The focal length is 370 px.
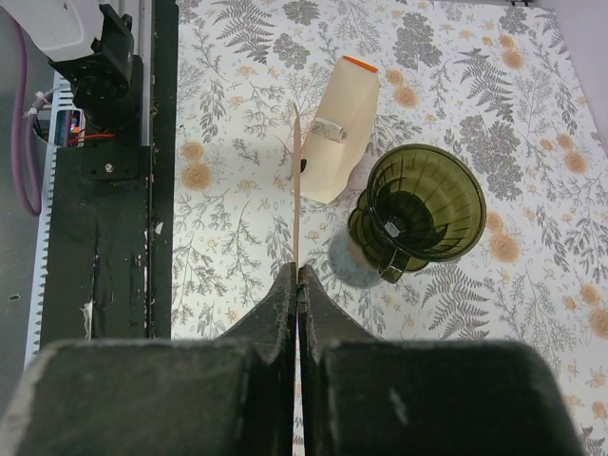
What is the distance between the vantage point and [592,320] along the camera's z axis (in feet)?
1.728

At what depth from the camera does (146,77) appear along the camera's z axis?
544 mm

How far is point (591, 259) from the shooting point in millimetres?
558

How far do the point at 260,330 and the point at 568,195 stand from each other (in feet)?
2.203

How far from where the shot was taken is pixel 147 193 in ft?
1.607

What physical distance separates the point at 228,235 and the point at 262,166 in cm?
11.1

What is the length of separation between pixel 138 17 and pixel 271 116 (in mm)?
265

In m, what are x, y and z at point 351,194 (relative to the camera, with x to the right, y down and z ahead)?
(0.069, -0.050, 0.533)

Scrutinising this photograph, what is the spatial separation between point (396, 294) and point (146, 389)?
0.491 meters

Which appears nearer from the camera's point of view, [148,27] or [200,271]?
[200,271]

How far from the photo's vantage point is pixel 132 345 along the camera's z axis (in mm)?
34

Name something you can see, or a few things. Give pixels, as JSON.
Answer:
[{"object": "coffee filter", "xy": [296, 190]}]

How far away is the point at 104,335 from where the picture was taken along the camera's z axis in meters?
0.427

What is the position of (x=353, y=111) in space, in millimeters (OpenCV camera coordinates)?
(72, -164, 518)

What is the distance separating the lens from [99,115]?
459mm

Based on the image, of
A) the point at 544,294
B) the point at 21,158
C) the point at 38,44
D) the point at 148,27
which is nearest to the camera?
the point at 38,44

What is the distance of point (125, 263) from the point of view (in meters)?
0.456

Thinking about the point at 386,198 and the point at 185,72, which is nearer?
the point at 386,198
